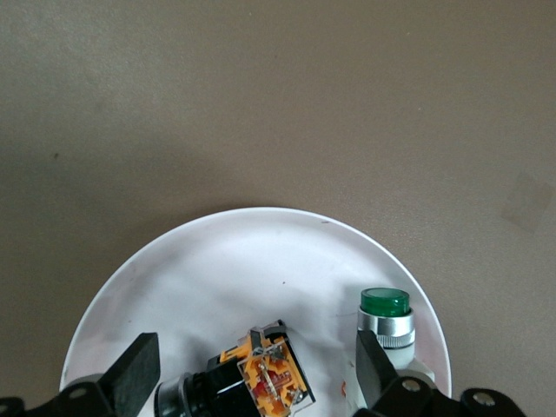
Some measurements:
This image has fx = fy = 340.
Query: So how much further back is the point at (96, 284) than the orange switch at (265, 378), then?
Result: Roughly 2.4 centimeters.
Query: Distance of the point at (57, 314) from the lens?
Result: Roughly 16.7 centimeters.
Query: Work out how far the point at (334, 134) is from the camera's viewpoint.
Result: Roughly 17.8 centimeters.
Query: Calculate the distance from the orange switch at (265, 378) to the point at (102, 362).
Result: Roughly 8.2 centimeters.
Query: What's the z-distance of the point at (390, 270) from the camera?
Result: Roughly 16.6 centimeters.
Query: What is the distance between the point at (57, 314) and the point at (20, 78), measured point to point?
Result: Roughly 11.7 centimeters.
